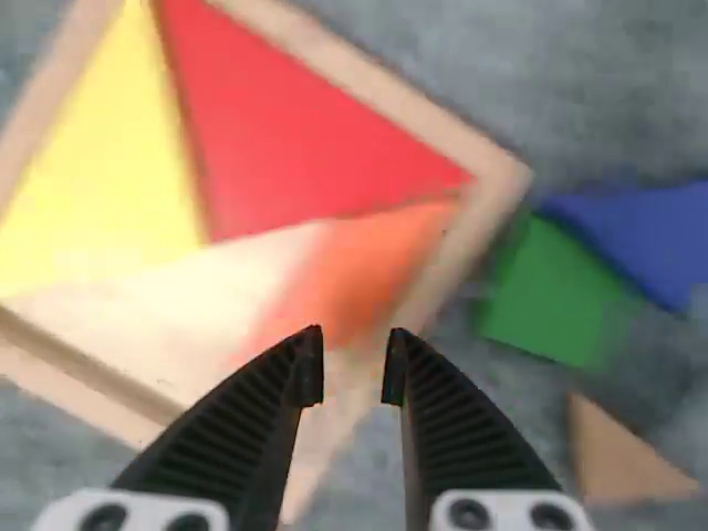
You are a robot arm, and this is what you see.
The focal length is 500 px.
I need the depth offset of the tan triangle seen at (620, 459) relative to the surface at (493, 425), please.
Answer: approximately 4.8 cm
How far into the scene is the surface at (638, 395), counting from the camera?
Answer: approximately 14.8 cm
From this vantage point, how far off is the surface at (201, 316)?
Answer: approximately 14.5 cm
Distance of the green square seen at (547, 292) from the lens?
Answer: approximately 13.8 cm
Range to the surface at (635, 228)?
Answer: approximately 12.9 cm
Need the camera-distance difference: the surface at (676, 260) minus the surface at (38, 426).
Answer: approximately -2.2 cm
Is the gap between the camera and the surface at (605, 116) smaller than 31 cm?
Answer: yes
